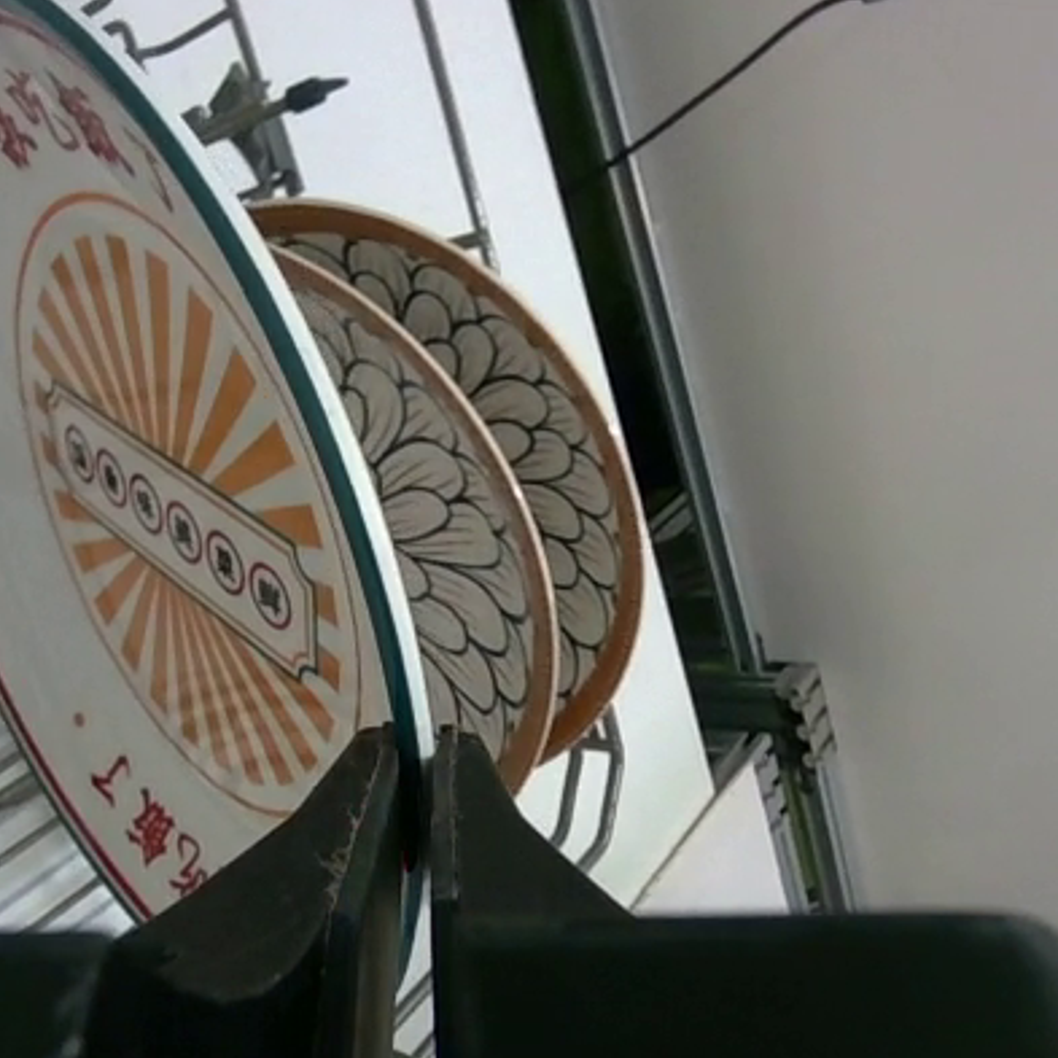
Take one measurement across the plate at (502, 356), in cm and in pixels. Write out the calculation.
Physical size ~ 15.0 cm
Edges: (372, 212), (623, 670)
Apparent size = sqrt((623 - 372)**2 + (670 - 212)**2) = 522 px
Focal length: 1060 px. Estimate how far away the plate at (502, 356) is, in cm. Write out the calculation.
Distance = focal length * physical size / apparent size = 1060 * 15.0 / 522 = 30.5 cm
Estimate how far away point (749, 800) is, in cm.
84.4
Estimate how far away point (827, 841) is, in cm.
96.5
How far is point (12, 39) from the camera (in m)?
0.15
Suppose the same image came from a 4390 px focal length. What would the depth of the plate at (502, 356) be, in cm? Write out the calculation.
Distance = focal length * physical size / apparent size = 4390 * 15.0 / 522 = 126.1 cm
